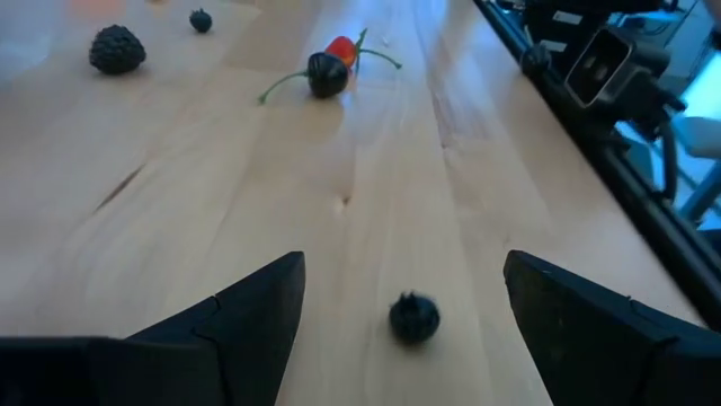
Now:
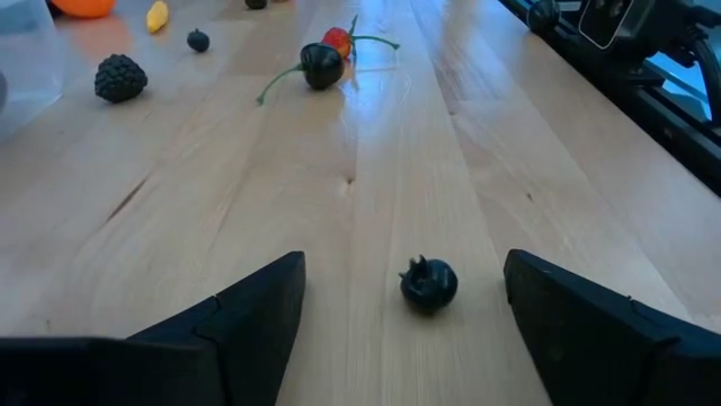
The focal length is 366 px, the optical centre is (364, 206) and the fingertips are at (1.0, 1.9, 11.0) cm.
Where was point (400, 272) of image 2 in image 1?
[389, 303]
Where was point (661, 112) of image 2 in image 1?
[625, 177]
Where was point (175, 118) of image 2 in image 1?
[173, 103]
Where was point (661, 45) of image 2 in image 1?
[633, 116]
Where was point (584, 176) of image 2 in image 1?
[554, 227]
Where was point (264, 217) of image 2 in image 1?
[261, 224]
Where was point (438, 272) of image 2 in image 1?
[425, 309]
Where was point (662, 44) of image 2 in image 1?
[634, 115]
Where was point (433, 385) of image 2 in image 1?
out of view
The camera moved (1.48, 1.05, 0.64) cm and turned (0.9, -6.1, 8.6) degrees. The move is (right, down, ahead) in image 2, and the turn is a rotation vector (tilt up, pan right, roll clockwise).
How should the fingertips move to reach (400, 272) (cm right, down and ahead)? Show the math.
Same point in image 1: (389, 303)
Lens distortion: small
Corrected for the turn = (389, 303) rotated by (-0.9, 6.1, -8.6) degrees = (444, 303)
Disparity in x = 444 − 400 = 44 px
Pixels from centre = 444 − 364 = 80 px
Depth = (focal length × move right − pixels from centre × move ahead) / disparity = (366 × 1.48 − 80 × 0.64) / 44 = (541.68 − 51.2) / 44 = 490.48 / 44 = 11.1 cm
Right of the camera = (x − centre x) × depth / focal length = (400 − 364) × 11.1 / 366 = 1.1 cm
Down from the camera = (y − centre y) × depth / focal length = (272 − 206) × 11.1 / 366 = 2.0 cm
Offset = (right, down, depth) − fingertips = (1.1, 2.0, 11.1) − (1.0, 1.9, 11.0) = (0.1, 0.1, 0.1) cm
Would the fingertips close on that exact spot? yes
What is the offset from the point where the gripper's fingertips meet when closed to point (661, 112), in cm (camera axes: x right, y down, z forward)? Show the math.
Same point in image 1: (625, 177)
Lens distortion: small
Corrected for the turn = (625, 177) rotated by (-0.9, 6.1, -8.6) degrees = (680, 135)
Disparity in y = 135 − 112 = 23 px
Pixels from centre = 135 − 206 = -71 px
Depth = (focal length × move down − pixels from centre × move ahead) / disparity = (366 × 1.05 − (-71) × 0.64) / 23 = (384.3 − (-45.44)) / 23 = 429.74 / 23 = 18.7 cm
Right of the camera ≈ 15.4 cm
Down from the camera ≈ -4.9 cm
Offset = (right, down, depth) − fingertips = (15.4, -4.9, 18.7) − (1.0, 1.9, 11.0) = (14.4, -6.8, 7.7) cm
Would the fingertips close on that exact spot? no
